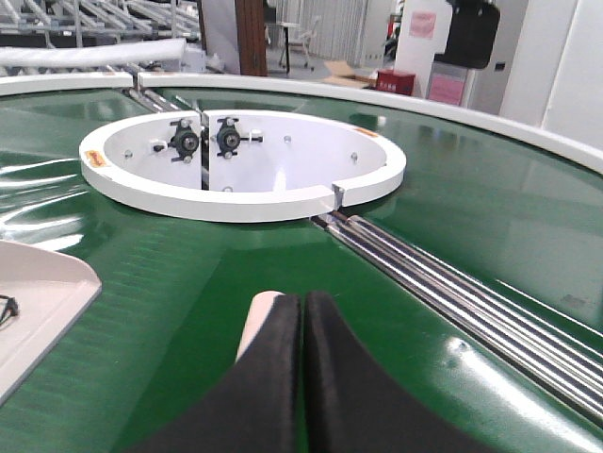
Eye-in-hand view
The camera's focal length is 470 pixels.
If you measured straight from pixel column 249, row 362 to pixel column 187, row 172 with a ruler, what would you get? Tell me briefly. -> Somewhere around 111.7cm.
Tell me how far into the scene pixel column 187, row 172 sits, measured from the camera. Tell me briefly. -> Estimated at 116.1cm.
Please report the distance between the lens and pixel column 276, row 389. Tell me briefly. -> Estimated at 7.5cm.
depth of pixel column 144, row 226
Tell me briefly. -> Somewhere near 66.6cm.
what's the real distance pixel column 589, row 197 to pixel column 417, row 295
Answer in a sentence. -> They're about 59.9cm apart.
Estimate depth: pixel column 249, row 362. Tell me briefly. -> Maybe 8.5cm.
